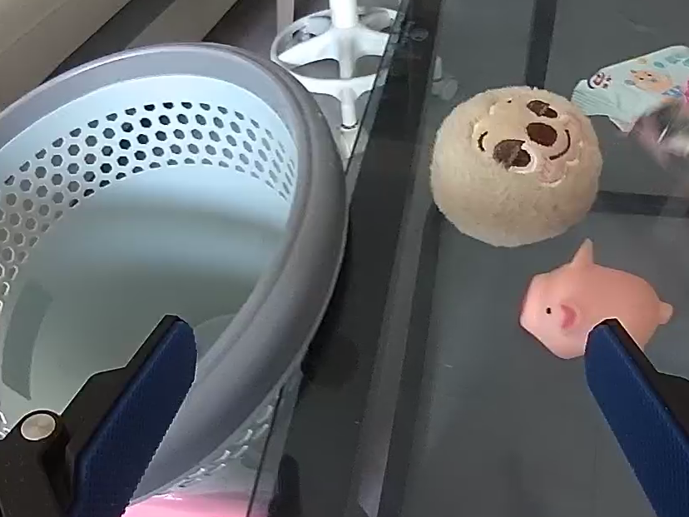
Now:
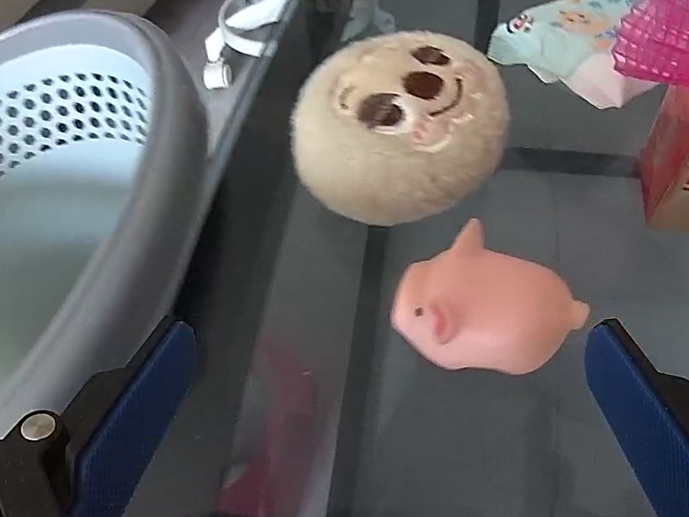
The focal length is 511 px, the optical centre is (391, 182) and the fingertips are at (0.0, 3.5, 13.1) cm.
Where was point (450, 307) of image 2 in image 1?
[577, 306]
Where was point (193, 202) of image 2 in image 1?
[342, 227]
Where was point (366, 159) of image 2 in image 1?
[505, 191]
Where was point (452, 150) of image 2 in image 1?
[567, 186]
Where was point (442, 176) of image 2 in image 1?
[560, 207]
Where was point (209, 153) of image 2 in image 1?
[346, 187]
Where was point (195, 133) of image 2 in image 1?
[338, 169]
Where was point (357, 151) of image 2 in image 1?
[496, 184]
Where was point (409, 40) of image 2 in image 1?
[521, 94]
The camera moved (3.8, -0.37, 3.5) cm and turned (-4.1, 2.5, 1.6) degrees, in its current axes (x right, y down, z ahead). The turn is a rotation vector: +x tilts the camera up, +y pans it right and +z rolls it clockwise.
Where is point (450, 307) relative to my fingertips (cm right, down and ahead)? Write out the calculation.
In image 1: (577, 306)
Lens distortion: too large to triangulate
Estimated depth ≈ 12.5 cm
Right of the camera = (x - centre x) · depth / focal length = (450 - 391) · 12.5 / 511 = 1.4 cm
Down from the camera = (y - centre y) · depth / focal length = (307 - 182) · 12.5 / 511 = 3.1 cm
Offset = (right, down, depth) - fingertips = (1.4, 3.1, 12.5) - (0.0, 3.5, 13.1) = (1.4, -0.4, -0.6) cm
Between the fingers? yes
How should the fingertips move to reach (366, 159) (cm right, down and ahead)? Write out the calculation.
In image 1: (505, 191)
Lens distortion: small
Without the rotation = (505, 191) rotated by (4.1, -2.5, -1.6) degrees = (482, 152)
Disparity in x = 482 - 366 = 116 px
Pixels from centre = 482 - 391 = 91 px
Depth = (focal length · move right - pixels from centre · move ahead) / disparity = (511 · 3.8 - 91 · 3.5) / 116 = (1941.8 - 318.5) / 116 = 1623.3 / 116 = 14.0 cm
Right of the camera = (x - centre x) · depth / focal length = (366 - 391) · 14.0 / 511 = -0.7 cm
Down from the camera = (y - centre y) · depth / focal length = (159 - 182) · 14.0 / 511 = -0.6 cm
Offset = (right, down, depth) - fingertips = (-0.7, -0.6, 14.0) - (0.0, 3.5, 13.1) = (-0.7, -4.1, 0.9) cm
Between the fingers? no
